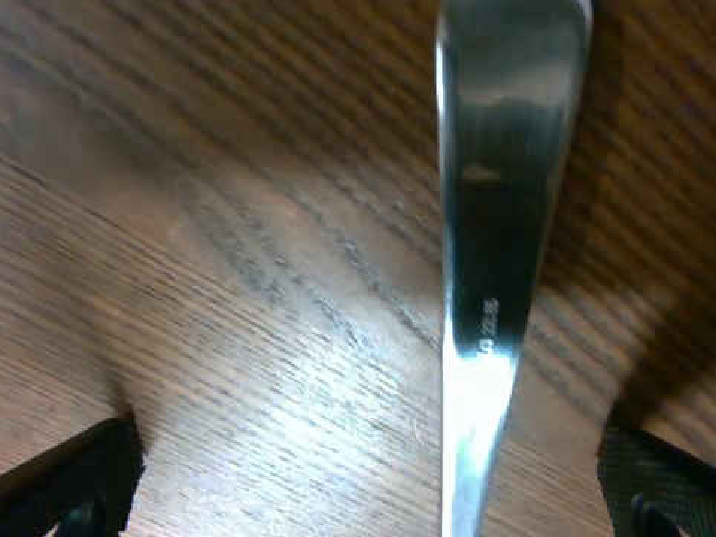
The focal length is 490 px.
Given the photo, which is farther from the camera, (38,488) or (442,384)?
(442,384)

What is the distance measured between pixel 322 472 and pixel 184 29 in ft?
0.282

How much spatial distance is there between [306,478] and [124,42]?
3.43 inches

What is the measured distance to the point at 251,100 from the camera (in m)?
0.069

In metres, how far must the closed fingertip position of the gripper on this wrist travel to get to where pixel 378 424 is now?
0.005

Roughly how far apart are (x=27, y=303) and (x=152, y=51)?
0.050 m

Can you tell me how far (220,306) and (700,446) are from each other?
0.100m

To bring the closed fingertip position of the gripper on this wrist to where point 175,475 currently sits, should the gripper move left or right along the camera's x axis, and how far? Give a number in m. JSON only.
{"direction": "left", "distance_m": 0.040}

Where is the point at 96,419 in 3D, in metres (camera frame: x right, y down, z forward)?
(-0.052, 0.030, 0.097)

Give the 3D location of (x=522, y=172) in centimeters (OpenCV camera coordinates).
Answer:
(2.4, -1.4, 7.1)

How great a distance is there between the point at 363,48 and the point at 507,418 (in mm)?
73

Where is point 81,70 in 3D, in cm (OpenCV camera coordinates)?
(-3.9, -2.8, 6.8)

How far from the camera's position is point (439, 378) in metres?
0.091

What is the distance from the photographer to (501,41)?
0.210 feet

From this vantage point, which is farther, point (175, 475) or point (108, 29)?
point (175, 475)

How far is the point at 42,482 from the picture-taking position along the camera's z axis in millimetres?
69

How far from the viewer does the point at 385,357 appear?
0.292 feet

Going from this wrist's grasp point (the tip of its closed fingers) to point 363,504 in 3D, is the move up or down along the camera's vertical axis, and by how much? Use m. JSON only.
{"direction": "down", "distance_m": 0.018}

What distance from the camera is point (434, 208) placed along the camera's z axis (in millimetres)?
76

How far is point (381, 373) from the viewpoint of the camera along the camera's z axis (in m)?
0.091

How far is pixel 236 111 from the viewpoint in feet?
0.230

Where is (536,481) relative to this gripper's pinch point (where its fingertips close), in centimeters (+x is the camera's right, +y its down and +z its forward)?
(3.7, 1.1, 0.8)

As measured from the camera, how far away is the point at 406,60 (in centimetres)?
6.7

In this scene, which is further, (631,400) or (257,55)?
(631,400)

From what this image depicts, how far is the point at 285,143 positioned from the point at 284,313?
30 millimetres
